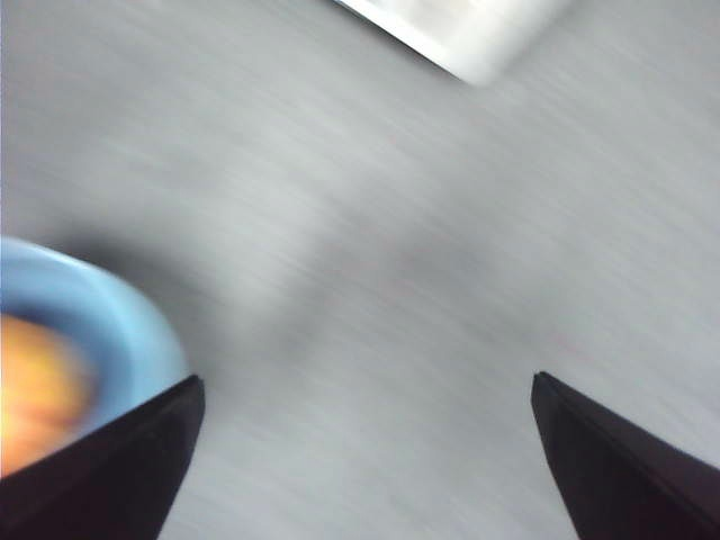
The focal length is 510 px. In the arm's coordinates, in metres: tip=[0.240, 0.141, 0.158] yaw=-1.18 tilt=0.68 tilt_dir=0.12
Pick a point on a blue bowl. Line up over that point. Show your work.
Blue bowl: at (131, 349)
Going straight down, the gripper lands at: (309, 400)
Offset right in the image ~ -0.083 m
Offset up in the image ~ 0.021 m
Image right, in the arm's axes = (cos(yaw), sin(yaw)) = (cos(-1.18), sin(-1.18)) = (0.381, -0.925)
Image up, in the arm's axes = (-sin(yaw), cos(yaw)) = (0.925, 0.381)
Move = offset right * image right + offset up * image up = -0.083 * (0.381, -0.925) + 0.021 * (0.925, 0.381) = (-0.012, 0.085) m
New position = tip + move = (0.240, 0.141) + (-0.012, 0.085) = (0.228, 0.226) m
Distance to move = sqrt((-0.012)**2 + 0.085**2) = 0.086 m
Lined up before the move (within 0.02 m)? 0.086 >= 0.02, so no
